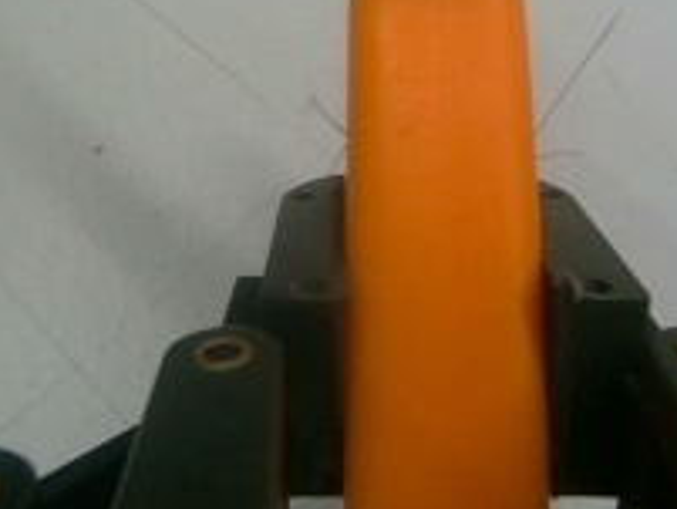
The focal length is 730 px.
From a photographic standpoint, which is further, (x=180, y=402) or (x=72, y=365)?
(x=72, y=365)

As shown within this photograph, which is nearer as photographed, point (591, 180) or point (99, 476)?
point (99, 476)

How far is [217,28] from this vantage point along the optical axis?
243mm

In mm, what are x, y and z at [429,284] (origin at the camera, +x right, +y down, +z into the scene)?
(10, 3, 83)

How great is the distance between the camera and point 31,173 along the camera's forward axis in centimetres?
22.0

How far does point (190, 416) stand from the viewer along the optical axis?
64 mm

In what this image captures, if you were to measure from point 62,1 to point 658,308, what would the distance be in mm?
216

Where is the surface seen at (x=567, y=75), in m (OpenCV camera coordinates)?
(0.076, -0.059, 0.236)

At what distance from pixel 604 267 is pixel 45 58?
0.693 ft

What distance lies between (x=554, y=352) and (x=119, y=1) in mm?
219

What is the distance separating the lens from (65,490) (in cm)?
6.6

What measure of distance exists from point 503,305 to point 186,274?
0.14 metres

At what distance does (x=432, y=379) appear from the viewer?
80 millimetres

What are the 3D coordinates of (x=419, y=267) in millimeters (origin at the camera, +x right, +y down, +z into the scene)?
(9, 1, 84)

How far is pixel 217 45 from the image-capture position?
0.24 m

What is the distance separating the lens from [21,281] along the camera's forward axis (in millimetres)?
205

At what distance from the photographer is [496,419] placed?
7.9cm

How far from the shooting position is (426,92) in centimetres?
8.9

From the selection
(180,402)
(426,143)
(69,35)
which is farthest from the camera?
(69,35)

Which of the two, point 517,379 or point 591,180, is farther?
point 591,180

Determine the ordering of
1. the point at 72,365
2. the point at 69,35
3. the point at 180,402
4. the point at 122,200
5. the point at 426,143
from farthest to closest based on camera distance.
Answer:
the point at 69,35 > the point at 122,200 > the point at 72,365 > the point at 426,143 > the point at 180,402

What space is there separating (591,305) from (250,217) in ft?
0.49
